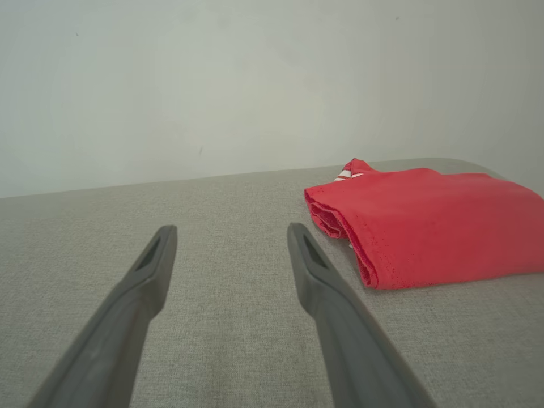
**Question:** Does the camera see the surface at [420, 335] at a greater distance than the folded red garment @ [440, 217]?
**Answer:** no

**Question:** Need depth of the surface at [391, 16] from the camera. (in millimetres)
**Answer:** ~509 mm

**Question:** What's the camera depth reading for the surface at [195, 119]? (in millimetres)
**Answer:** ~567 mm

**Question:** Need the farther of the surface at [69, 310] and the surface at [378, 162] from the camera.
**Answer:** the surface at [378, 162]

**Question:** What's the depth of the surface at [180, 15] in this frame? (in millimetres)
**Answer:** ~490 mm

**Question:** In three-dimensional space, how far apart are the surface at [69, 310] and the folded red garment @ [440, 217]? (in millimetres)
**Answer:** ~324 mm

